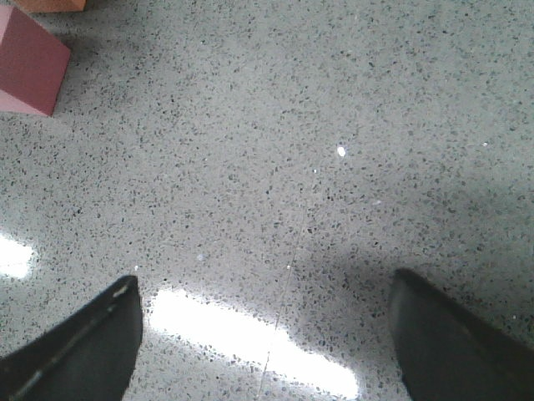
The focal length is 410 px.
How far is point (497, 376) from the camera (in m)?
0.067
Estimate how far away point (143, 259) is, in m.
0.285
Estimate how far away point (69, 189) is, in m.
0.314
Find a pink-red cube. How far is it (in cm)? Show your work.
Location: (29, 63)
Edge pixels: (35, 22), (35, 113)
Size in pixels = 113 − 22 = 91 px
Real size ≈ 6.7 cm
Depth = focal length × real size ÷ size in pixels = 410 × 6.7 ÷ 91 = 30.2 cm
